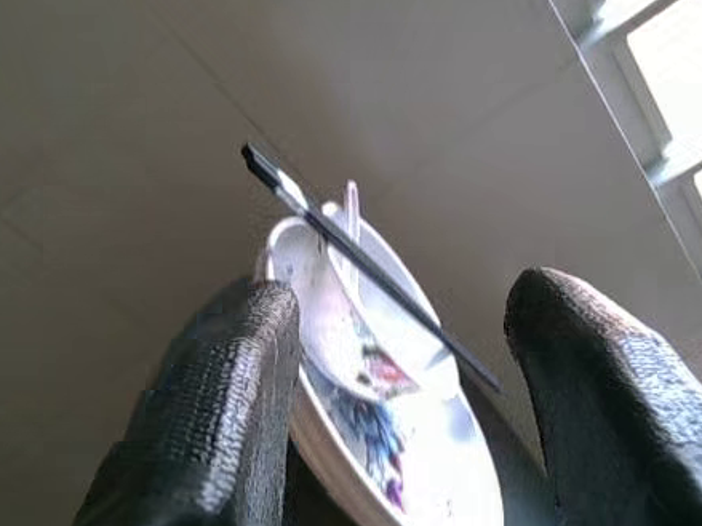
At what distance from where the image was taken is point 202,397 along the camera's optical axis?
2.56 inches

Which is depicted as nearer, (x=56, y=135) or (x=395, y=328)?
(x=395, y=328)

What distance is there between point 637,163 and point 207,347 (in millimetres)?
541

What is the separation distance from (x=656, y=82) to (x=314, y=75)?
335mm

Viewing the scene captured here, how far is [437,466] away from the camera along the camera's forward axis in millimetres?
383

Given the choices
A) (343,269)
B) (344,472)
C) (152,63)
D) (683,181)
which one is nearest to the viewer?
(344,472)

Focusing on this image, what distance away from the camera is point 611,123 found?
1.690 feet

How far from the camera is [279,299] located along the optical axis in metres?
0.090

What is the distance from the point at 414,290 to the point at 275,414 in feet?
1.123

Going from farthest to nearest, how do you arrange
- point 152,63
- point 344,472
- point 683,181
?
point 683,181
point 152,63
point 344,472

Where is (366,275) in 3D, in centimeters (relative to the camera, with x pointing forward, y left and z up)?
(33.8, -0.9, -0.6)

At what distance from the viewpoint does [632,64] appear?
1.886 feet

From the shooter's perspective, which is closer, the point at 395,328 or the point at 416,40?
the point at 395,328

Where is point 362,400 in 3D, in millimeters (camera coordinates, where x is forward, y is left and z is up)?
(341, -6, -72)

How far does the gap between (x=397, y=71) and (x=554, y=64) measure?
0.391 ft

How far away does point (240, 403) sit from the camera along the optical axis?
0.065 metres

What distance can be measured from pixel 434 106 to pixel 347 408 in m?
0.262

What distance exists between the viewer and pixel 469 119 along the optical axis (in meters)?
0.501

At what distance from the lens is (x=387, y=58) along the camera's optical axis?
0.470 metres

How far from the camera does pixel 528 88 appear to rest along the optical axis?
0.491 metres

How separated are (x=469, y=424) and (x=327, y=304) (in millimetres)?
158

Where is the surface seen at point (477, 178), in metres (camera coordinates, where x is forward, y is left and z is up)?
(0.531, -0.105, 0.070)

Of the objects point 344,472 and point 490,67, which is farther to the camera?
point 490,67
